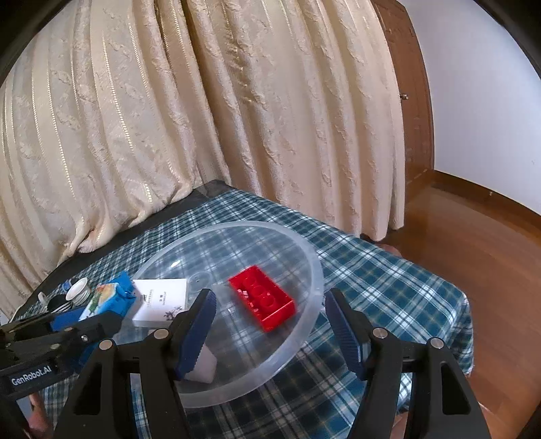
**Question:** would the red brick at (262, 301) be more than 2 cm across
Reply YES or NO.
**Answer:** YES

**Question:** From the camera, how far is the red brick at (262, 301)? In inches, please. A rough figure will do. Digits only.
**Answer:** 7

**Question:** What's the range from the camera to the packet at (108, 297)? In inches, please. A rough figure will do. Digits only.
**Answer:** 5

